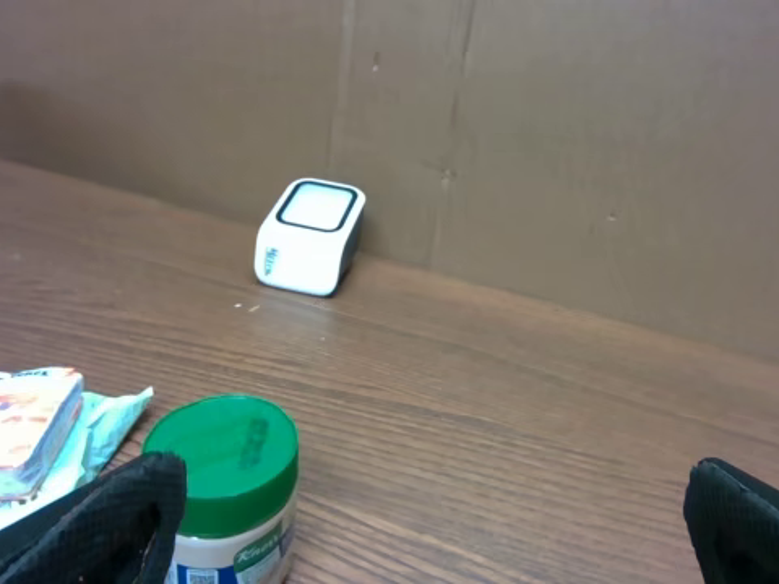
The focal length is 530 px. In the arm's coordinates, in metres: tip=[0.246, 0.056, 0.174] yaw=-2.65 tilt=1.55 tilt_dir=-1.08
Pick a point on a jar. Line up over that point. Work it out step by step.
Jar: pixel (231, 432)
Where the gripper would land: below the picture
Error right in the picture: about -0.079 m
Error up in the picture: about 0.117 m
Picture right, in the arm's axes = (cos(yaw), sin(yaw)) = (cos(-2.65), sin(-2.65)) = (-0.882, -0.472)
Picture up, in the arm's axes = (-sin(yaw), cos(yaw)) = (0.472, -0.882)
Move = error right * picture right + error up * picture up = -0.079 * (-0.882, -0.472) + 0.117 * (0.472, -0.882) = (0.125, -0.066) m
Target = tip + move = (0.246, 0.056) + (0.125, -0.066) = (0.371, -0.010) m
Distance to move = sqrt(0.125^2 + (-0.066)^2) = 0.141 m
Lined up before the move (within 0.02 m)? 0.141 >= 0.02, so no
